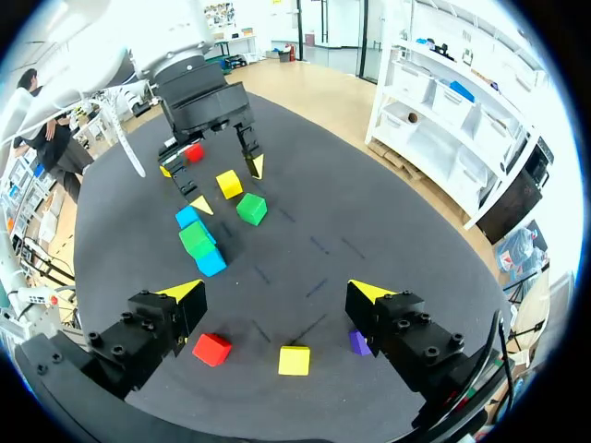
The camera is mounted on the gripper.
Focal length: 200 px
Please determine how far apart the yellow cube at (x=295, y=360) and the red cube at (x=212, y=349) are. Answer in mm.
88 mm
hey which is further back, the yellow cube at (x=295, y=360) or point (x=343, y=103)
Point (x=343, y=103)
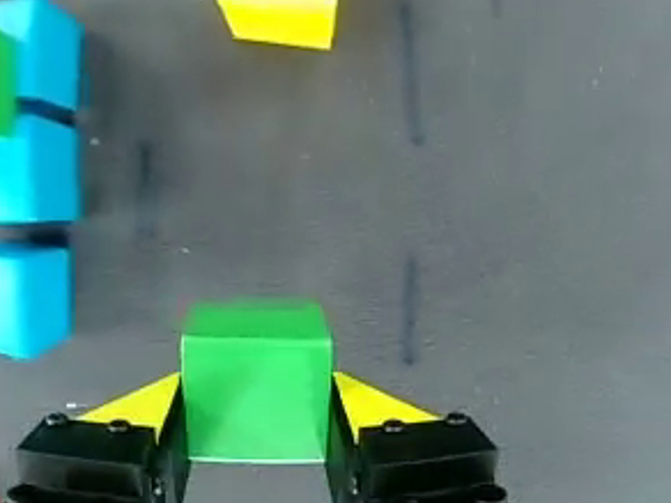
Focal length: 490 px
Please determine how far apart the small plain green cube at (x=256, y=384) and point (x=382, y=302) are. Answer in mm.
68 mm
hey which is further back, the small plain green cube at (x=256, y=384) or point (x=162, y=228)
Point (x=162, y=228)
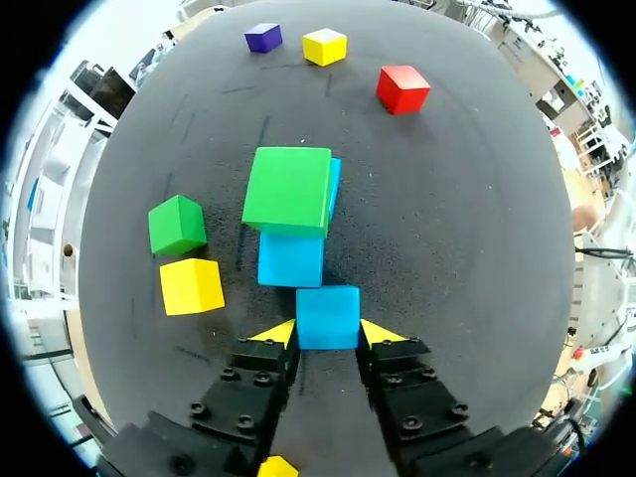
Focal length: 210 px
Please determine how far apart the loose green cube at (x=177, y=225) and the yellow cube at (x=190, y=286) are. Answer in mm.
37 mm
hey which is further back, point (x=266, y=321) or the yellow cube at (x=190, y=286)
Point (x=266, y=321)
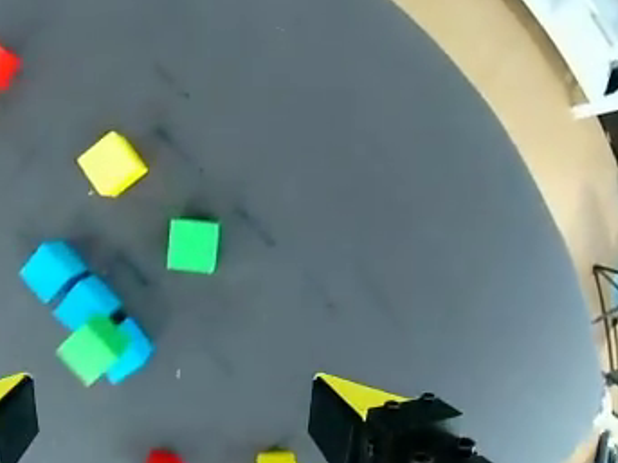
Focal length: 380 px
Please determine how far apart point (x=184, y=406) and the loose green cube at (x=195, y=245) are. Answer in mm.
132 mm
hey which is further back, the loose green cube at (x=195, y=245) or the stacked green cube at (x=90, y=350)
The loose green cube
